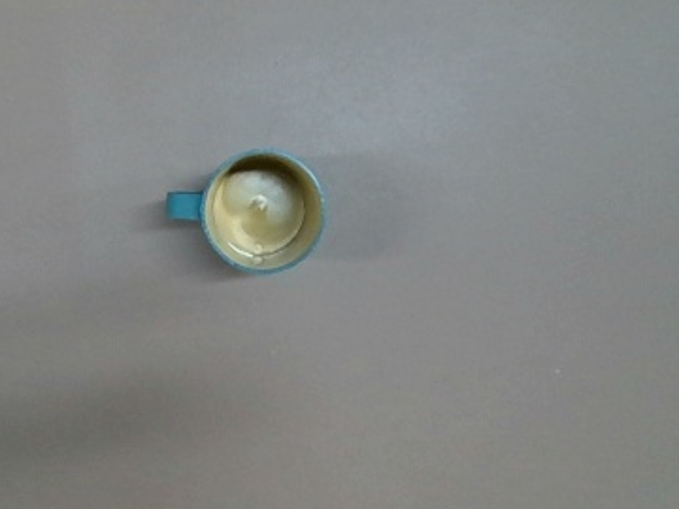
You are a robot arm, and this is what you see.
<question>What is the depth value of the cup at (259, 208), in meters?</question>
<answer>The cup at (259, 208) sits about 0.573 meters away.</answer>
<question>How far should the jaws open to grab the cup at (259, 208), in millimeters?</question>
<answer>90 millimeters, roughly.</answer>
